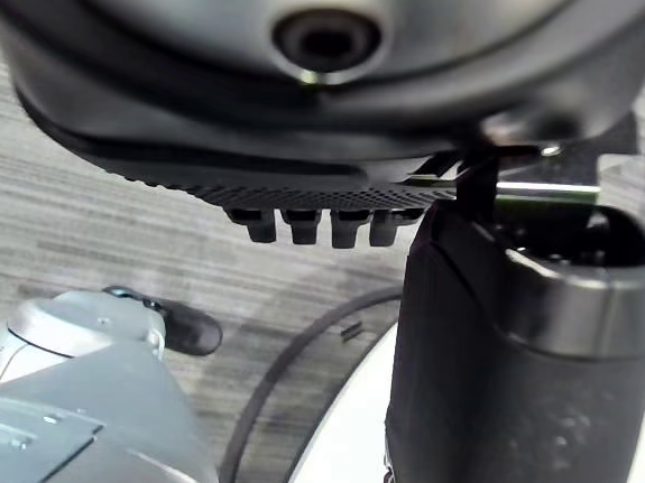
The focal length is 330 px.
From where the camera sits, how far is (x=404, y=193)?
8.0 cm

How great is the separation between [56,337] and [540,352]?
34.4 cm

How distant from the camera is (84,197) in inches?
21.89

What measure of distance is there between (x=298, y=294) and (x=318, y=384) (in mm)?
169

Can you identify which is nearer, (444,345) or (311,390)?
(444,345)

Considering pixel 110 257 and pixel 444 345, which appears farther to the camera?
pixel 110 257

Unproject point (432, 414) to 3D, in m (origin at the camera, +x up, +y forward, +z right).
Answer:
(-0.032, 0.060, 0.020)

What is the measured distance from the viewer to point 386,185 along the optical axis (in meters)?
0.076

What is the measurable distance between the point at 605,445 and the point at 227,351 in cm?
58.8

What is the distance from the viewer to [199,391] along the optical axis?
0.546m

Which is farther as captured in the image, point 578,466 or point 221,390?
point 221,390

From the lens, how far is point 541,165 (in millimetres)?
49

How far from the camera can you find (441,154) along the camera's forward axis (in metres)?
0.055

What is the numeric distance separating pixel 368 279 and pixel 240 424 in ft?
1.133

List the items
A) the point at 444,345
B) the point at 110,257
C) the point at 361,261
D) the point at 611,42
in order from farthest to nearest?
1. the point at 361,261
2. the point at 110,257
3. the point at 444,345
4. the point at 611,42

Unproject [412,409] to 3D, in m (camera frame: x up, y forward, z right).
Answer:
(-0.037, 0.070, 0.019)

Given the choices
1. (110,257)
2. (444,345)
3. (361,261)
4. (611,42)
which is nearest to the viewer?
(611,42)

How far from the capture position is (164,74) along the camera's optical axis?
0.145 ft

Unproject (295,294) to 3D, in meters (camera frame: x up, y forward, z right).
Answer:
(-0.099, 0.615, -0.051)

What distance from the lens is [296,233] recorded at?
0.138 metres

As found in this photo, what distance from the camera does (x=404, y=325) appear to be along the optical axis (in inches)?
3.29

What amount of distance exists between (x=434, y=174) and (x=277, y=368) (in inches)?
22.74

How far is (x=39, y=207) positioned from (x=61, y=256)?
84 mm
